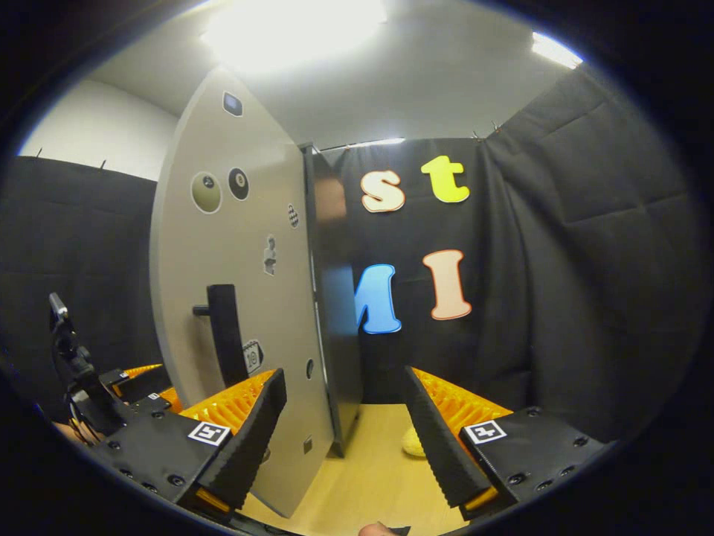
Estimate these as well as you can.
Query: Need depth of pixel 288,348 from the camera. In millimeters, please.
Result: 336 millimeters
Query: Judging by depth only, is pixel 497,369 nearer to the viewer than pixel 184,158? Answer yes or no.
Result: no
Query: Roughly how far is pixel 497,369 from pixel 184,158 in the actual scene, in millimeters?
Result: 1131 millimeters
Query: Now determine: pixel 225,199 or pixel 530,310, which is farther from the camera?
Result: pixel 530,310
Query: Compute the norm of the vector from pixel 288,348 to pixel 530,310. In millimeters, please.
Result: 901 millimeters
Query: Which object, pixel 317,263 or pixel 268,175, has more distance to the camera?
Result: pixel 317,263
